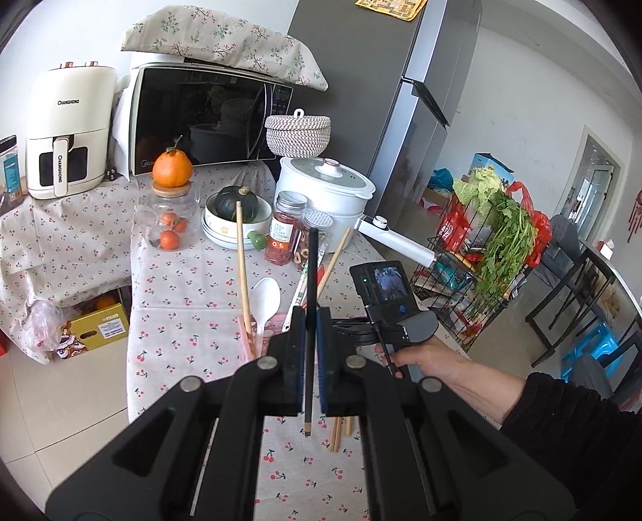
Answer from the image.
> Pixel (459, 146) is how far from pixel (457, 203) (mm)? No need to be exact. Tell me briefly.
Roughly 2488 millimetres.
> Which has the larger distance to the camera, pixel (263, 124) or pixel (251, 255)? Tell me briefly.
Pixel (263, 124) is further away.
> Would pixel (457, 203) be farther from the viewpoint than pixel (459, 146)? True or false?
False
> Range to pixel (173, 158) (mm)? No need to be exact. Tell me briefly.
About 378 millimetres.
